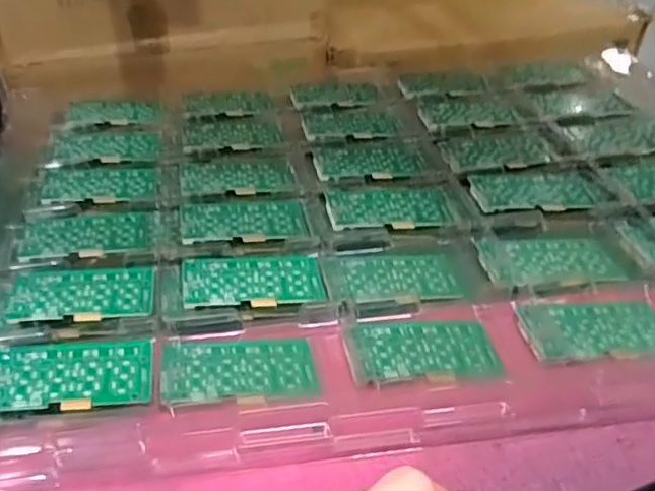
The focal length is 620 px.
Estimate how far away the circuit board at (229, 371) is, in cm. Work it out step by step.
Opposite edges: (161, 373), (314, 364)
Real size ≈ 9.5 cm
Size in pixels = √((314 − 161)² + (373 − 364)²) = 153 px
Depth = focal length × real size ÷ size in pixels = 620 × 9.5 ÷ 153 = 38.5 cm
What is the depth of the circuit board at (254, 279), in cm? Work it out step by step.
Opposite edges: (180, 284), (322, 278)
Real size ≈ 10.0 cm
Size in pixels = √((322 − 180)² + (284 − 278)²) = 142 px
Depth = focal length × real size ÷ size in pixels = 620 × 10.0 ÷ 142 = 43.7 cm
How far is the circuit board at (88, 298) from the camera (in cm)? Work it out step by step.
Opposite edges: (4, 299), (153, 291)
Real size ≈ 10.4 cm
Size in pixels = √((153 − 4)² + (299 − 291)²) = 149 px
Depth = focal length × real size ÷ size in pixels = 620 × 10.4 ÷ 149 = 43.3 cm
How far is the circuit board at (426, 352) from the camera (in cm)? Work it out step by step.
Opposite edges: (350, 354), (493, 347)
Real size ≈ 9.0 cm
Size in pixels = √((493 − 350)² + (354 − 347)²) = 143 px
Depth = focal length × real size ÷ size in pixels = 620 × 9.0 ÷ 143 = 39.0 cm
